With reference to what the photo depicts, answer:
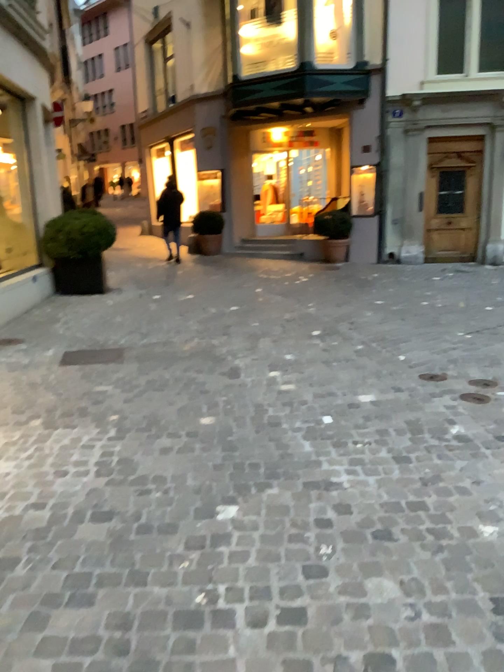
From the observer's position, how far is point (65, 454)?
291 cm

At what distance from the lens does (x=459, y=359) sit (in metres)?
4.48

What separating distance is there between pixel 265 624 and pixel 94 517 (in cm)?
92

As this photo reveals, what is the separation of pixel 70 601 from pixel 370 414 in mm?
2101

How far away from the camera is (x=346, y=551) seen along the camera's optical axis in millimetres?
2088

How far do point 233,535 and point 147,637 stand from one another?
1.93 feet

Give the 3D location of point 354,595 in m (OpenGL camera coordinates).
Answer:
(0.34, -0.89, -1.86)

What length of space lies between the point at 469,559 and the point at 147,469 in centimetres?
149

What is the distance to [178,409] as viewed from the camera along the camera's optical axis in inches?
138

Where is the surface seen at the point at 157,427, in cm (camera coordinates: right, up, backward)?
(-54, -57, -323)

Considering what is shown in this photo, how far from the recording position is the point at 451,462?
279cm

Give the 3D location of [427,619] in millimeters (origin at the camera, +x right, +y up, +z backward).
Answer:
(552, -907, -1748)

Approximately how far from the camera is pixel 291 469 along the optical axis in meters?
2.74

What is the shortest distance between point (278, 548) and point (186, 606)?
438mm

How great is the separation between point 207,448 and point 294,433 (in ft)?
1.70

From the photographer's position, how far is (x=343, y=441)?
3.06 metres

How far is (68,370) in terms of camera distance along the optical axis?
432 centimetres

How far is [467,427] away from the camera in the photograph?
319cm
